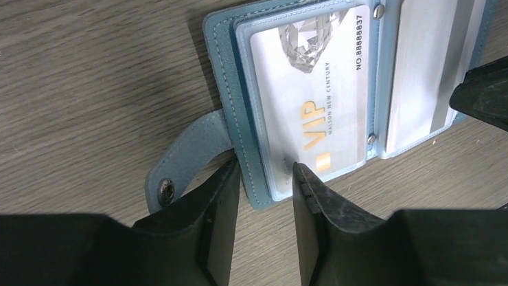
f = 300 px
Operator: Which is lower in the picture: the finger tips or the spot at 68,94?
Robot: the finger tips
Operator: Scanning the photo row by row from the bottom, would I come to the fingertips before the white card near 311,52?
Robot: yes
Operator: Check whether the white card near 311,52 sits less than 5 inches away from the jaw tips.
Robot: yes
